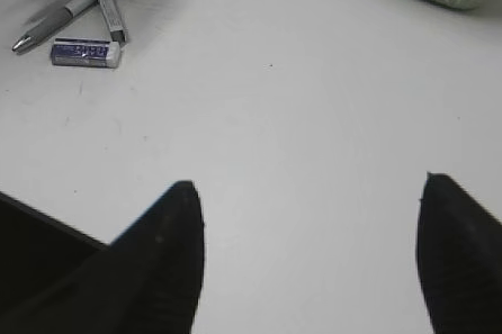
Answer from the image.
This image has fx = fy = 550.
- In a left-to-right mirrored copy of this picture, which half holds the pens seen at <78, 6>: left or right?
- Right
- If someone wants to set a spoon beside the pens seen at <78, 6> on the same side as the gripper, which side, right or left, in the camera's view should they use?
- Right
